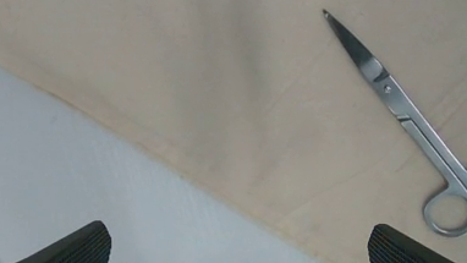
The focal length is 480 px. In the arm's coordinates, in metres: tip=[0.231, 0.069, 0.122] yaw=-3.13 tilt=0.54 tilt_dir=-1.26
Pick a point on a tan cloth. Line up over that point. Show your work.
Tan cloth: pixel (158, 1)
Spot straight below the gripper: (275, 143)
Error right in the picture ≈ -0.058 m
Error up in the picture ≈ 0.069 m
Picture right, in the arm's axes = (cos(yaw), sin(yaw)) = (cos(-3.13), sin(-3.13)) = (-1.000, -0.012)
Picture up, in the arm's axes = (-sin(yaw), cos(yaw)) = (0.012, -1.000)
Move = error right × picture right + error up × picture up = -0.058 × (-1.000, -0.012) + 0.069 × (0.012, -1.000) = (0.059, -0.068) m
New position = tip + move = (0.231, 0.069) + (0.059, -0.068) = (0.290, 0.001) m
Distance to move = √(0.059² + (-0.068)²) = 0.090 m
Lined up already (within 0.02 m)? 0.090 ≥ 0.02, so no
